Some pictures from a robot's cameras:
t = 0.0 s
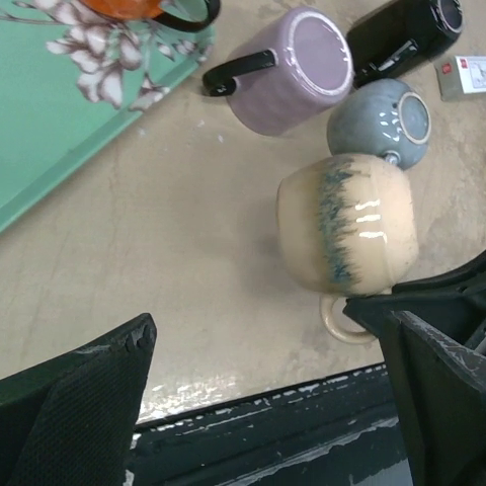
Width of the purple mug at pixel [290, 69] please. roughly 3.2 inches
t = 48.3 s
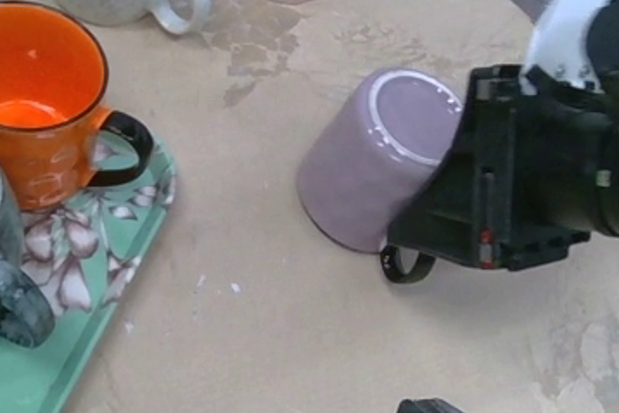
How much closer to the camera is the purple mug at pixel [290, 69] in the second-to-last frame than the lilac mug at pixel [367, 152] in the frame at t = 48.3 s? 3.6 inches
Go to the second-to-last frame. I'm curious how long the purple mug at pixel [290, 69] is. roughly 4.6 inches
